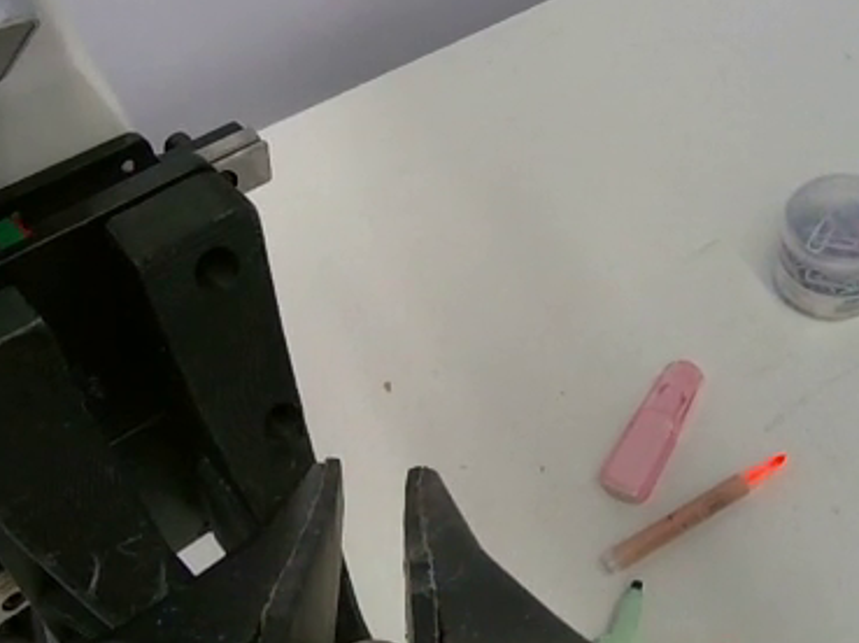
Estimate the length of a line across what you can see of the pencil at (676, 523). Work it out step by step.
Actual size ≈ 10.7 cm
Opposite edges: (603, 568), (785, 459)
Size in the image = √((785 − 603)² + (568 − 459)²) = 212 px
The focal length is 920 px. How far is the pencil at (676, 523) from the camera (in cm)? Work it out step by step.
Distance from the camera = focal length × actual size / size in the image = 920 × 10.7 / 212 = 46.4 cm
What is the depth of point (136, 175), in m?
0.152
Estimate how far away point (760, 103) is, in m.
0.580
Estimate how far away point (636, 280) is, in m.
0.534
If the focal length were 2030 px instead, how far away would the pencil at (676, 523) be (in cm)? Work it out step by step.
Distance from the camera = focal length × actual size / size in the image = 2030 × 10.7 / 212 = 102.5 cm
